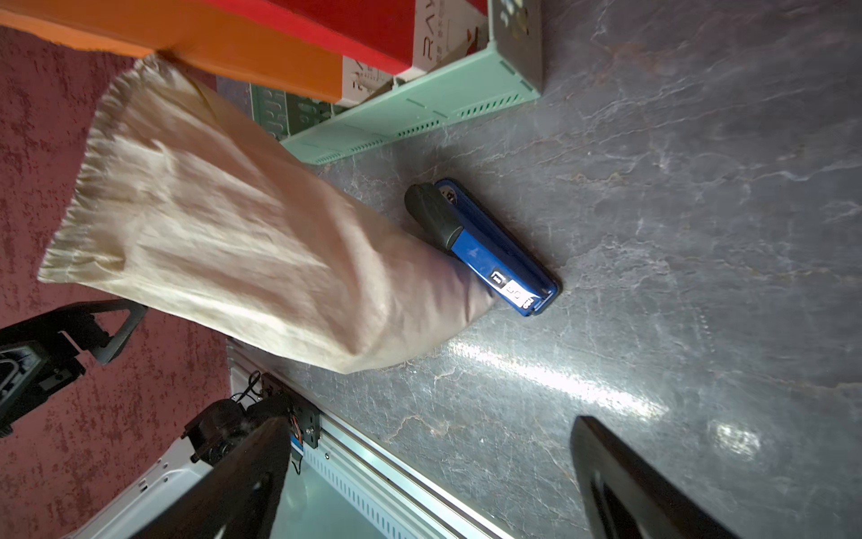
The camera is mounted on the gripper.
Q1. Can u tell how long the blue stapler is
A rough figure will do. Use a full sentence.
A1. From one end to the other, the blue stapler is roughly 14 cm.

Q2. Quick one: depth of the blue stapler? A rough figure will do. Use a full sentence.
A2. The blue stapler has a depth from the camera of 25 cm.

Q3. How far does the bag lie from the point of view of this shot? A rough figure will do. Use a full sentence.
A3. In camera coordinates, the bag has a depth of 20 cm.

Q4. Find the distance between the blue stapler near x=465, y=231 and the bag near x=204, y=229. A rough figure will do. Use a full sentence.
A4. The bag near x=204, y=229 lies at a distance from the blue stapler near x=465, y=231 of about 19 cm.

